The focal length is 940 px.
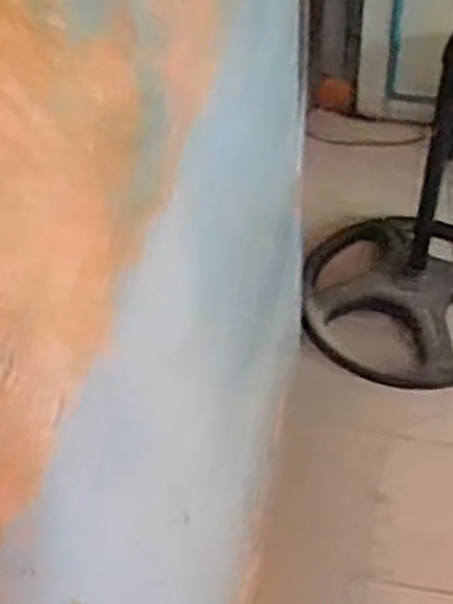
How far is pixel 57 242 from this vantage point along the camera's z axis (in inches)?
21.89

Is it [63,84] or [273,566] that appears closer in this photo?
[63,84]

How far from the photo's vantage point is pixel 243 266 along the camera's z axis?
153.7cm

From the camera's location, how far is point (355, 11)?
236.0 cm

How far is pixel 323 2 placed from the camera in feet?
7.438

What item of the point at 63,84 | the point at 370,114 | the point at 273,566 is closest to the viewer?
the point at 63,84

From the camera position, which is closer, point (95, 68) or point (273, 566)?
point (95, 68)

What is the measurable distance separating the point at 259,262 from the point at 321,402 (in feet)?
1.278

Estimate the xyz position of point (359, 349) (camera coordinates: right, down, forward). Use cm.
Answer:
(28.1, 10.0, 194.9)

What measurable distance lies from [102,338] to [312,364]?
1260 mm

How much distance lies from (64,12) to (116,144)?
0.399 feet

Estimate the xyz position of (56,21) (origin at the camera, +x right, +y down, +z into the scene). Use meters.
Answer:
(-0.090, -0.149, 0.512)

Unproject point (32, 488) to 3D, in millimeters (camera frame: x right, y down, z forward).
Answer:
(-111, 108, 549)

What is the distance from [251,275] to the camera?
156.9cm

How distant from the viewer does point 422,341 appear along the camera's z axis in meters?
1.991

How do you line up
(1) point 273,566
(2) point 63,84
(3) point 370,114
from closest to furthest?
(2) point 63,84 < (1) point 273,566 < (3) point 370,114

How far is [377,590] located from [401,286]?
70.7cm

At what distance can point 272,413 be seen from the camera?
1766 mm

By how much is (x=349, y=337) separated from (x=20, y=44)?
5.057ft

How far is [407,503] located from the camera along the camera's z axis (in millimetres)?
1711

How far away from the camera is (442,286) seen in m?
2.016

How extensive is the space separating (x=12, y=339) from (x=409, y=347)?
1.557 m
